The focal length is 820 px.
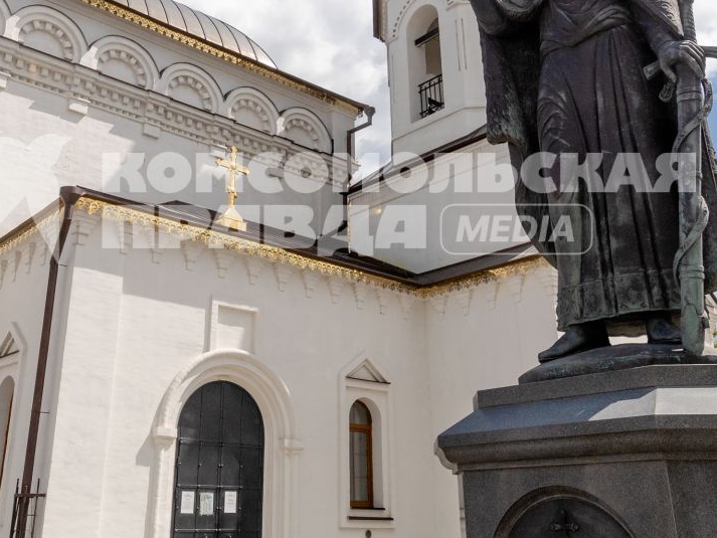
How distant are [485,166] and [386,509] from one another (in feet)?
21.4

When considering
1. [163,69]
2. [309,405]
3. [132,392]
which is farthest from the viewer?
[163,69]

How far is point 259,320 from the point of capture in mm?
12122

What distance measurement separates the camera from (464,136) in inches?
646

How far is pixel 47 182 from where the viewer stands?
541 inches

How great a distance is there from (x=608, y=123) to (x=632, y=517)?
1795mm

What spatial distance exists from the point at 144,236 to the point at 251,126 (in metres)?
6.75

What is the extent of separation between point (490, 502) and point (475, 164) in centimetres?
1278

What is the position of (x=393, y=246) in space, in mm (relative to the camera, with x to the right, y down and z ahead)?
(711, -526, 17453)

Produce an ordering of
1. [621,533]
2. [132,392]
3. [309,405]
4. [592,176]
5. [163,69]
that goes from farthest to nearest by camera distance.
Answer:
[163,69] > [309,405] > [132,392] > [592,176] > [621,533]

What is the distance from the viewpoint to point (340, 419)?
1277cm

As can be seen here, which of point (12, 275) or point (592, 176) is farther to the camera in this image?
point (12, 275)

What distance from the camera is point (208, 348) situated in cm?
1143

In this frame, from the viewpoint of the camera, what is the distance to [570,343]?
399 centimetres

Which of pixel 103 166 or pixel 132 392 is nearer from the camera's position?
pixel 132 392

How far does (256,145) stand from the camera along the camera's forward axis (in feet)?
56.2

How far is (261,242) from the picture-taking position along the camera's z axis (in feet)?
40.2

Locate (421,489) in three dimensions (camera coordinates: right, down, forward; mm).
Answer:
(979, 3468, 13590)

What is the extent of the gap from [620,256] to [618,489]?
3.68 ft

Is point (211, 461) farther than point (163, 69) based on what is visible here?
No

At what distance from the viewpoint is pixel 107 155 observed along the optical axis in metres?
14.6

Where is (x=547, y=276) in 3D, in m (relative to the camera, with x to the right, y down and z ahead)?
(2.85, 0.06, 12.75)

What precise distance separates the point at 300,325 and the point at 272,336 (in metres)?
0.60
